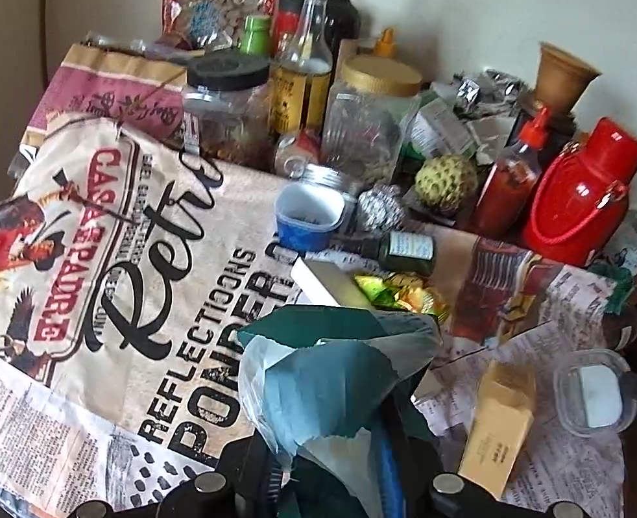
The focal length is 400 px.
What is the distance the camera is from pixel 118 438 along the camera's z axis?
9.80 inches

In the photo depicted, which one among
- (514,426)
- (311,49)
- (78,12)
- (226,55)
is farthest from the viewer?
(78,12)

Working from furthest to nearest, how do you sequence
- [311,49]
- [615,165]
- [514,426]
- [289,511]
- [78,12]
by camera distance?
1. [78,12]
2. [311,49]
3. [615,165]
4. [514,426]
5. [289,511]

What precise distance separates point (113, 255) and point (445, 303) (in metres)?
0.331

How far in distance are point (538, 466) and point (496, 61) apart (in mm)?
615

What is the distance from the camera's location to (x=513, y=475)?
255 millimetres

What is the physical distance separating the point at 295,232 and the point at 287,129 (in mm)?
195

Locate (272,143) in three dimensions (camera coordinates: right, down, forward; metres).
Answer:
(-0.058, -0.145, 0.483)

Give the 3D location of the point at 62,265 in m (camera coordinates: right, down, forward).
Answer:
(-0.267, -0.002, 0.356)

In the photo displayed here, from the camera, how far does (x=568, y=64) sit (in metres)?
0.349

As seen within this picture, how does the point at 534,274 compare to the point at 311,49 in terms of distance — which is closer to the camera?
the point at 534,274

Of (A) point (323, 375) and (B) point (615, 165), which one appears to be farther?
(B) point (615, 165)

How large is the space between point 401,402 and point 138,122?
1.605ft

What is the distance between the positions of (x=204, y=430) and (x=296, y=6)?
534mm

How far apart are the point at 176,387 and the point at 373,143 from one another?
31.7 centimetres

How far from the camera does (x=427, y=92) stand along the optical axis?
517 millimetres

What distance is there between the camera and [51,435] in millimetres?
240

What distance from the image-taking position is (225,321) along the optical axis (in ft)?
1.085

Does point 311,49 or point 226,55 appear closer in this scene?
point 226,55

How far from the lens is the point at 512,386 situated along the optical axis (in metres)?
0.275

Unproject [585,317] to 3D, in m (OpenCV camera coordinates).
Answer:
(0.311, 0.059, 0.387)

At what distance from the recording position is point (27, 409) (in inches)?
9.81

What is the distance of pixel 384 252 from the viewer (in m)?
0.371
